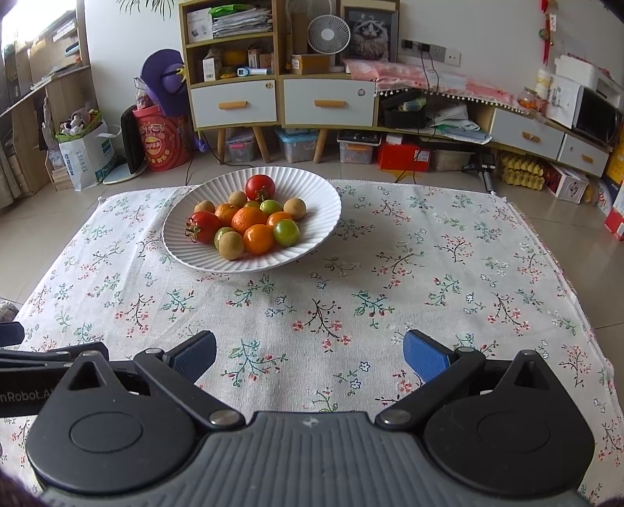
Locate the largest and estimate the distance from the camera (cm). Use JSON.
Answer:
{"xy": [249, 220], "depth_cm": 30.3}

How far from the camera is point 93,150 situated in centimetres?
111.0

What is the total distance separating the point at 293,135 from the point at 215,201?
0.925 meters

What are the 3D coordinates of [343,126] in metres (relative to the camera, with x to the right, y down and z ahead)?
(0.135, -0.558, 1.068)

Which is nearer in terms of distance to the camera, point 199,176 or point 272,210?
point 272,210

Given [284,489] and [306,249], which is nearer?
[284,489]

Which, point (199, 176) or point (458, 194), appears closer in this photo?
point (458, 194)

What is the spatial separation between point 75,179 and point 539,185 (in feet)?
8.159

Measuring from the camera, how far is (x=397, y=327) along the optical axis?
25.4 cm

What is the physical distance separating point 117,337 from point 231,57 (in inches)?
47.67

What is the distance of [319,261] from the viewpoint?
0.319 metres

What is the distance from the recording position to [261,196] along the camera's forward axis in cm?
34.4

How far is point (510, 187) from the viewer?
114.4 centimetres

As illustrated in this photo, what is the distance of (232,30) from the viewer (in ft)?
2.588

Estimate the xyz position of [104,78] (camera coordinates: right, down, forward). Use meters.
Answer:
(-1.149, -1.045, 1.058)

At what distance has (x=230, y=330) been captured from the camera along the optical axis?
253 mm

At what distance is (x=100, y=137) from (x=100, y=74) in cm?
41.9

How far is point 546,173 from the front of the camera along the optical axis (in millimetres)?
1107
